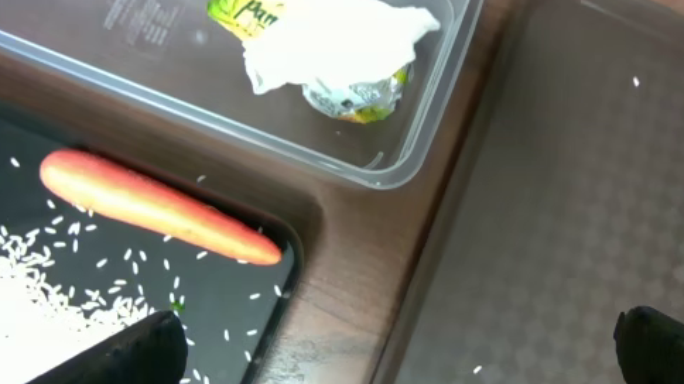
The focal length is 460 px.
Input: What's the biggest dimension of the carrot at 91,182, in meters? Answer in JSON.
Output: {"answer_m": 0.138}
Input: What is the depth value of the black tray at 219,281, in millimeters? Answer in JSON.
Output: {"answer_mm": 274}
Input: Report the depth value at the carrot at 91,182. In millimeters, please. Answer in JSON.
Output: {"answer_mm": 249}
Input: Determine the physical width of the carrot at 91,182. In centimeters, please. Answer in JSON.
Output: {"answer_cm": 2.6}
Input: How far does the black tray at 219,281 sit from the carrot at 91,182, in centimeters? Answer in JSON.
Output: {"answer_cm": 8.9}
